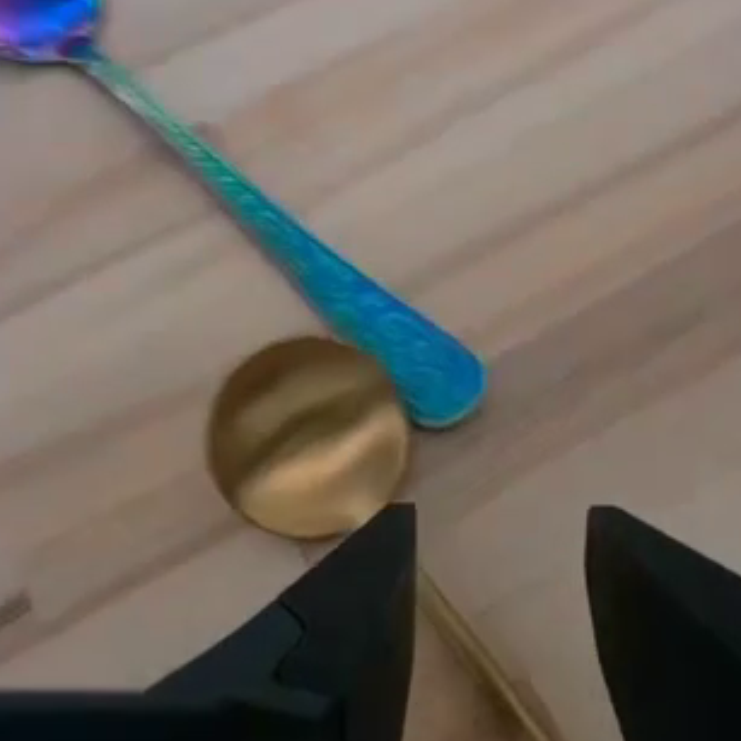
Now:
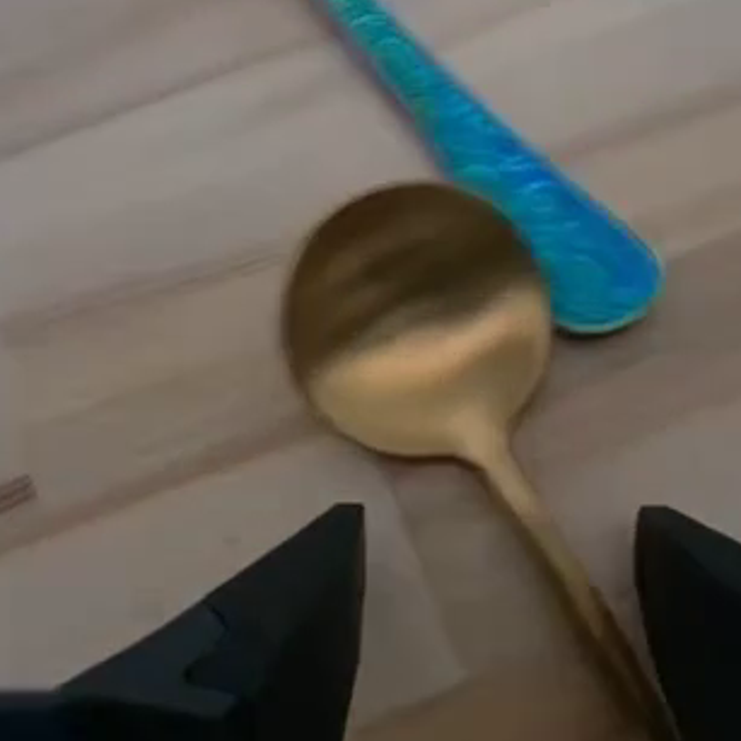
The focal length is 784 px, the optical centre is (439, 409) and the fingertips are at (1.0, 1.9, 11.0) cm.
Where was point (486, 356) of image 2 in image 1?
[364, 456]
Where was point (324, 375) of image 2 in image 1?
[246, 490]
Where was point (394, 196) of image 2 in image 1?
[279, 350]
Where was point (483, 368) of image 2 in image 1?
[364, 465]
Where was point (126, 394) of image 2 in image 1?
[91, 518]
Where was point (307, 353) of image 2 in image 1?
[229, 474]
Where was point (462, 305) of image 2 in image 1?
[342, 423]
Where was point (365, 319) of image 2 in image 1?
[269, 443]
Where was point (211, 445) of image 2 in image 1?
[165, 548]
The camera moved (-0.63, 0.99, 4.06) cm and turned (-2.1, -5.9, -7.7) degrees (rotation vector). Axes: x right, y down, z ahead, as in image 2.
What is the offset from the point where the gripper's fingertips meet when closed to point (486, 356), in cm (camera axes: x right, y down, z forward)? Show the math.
Same point in image 1: (364, 456)
Lens distortion: small
With the camera's turn undone = (364, 456) rotated by (2.1, 5.9, 7.7) degrees = (441, 422)
Parallax in y = 422 − 356 = 66 px
Pixels from centre = 422 − 409 = 13 px
Depth = (focal length × move down − pixels from centre × move ahead) / parallax = (784 × 0.99 − 13 × 4.06) / 66 = (776.16 − 52.78) / 66 = 723.38 / 66 = 11.0 cm
Right of the camera = (x − centre x) × depth / focal length = (486 − 439) × 11.0 / 784 = 0.7 cm
Down from the camera = (y − centre y) × depth / focal length = (356 − 409) × 11.0 / 784 = -0.7 cm
From the fingertips = (right, down, depth) − fingertips = (0.7, -0.7, 11.0) − (1.0, 1.9, 11.0) = (-0.3, -2.6, 0.0) cm
Is that point where the fingertips would close? no
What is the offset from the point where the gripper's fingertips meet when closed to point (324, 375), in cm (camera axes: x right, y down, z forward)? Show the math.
Same point in image 1: (246, 490)
Lens distortion: small
With the camera's turn undone = (246, 490) rotated by (2.1, 5.9, 7.7) degrees = (323, 439)
Parallax in y = 439 − 375 = 64 px
Pixels from centre = 439 − 409 = 30 px
Depth = (focal length × move down − pixels from centre × move ahead) / parallax = (784 × 0.99 − 30 × 4.06) / 64 = (776.16 − 121.8) / 64 = 654.36 / 64 = 10.2 cm
Right of the camera = (x − centre x) × depth / focal length = (324 − 439) × 10.2 / 784 = -1.5 cm
Down from the camera = (y − centre y) × depth / focal length = (375 − 409) × 10.2 / 784 = -0.4 cm
From the fingertips = (right, down, depth) − fingertips = (-1.5, -0.4, 10.2) − (1.0, 1.9, 11.0) = (-2.5, -2.3, -0.8) cm
Is that point where the fingertips would close? no
